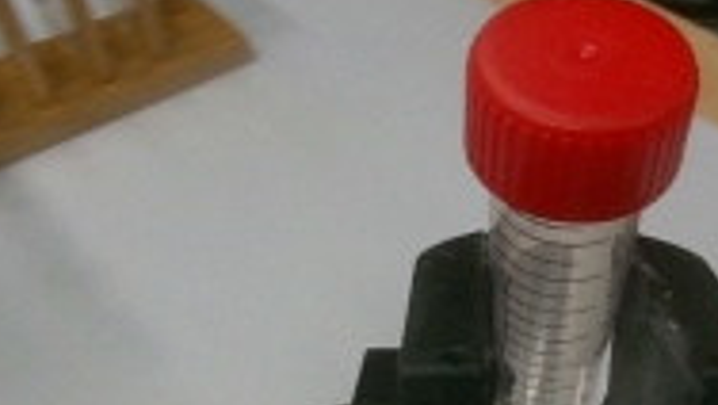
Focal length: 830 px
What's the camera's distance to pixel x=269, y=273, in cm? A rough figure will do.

34

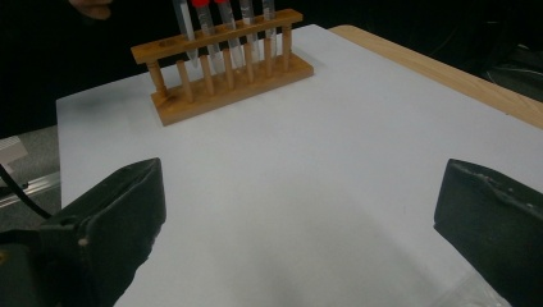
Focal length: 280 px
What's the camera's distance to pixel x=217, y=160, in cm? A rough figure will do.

32

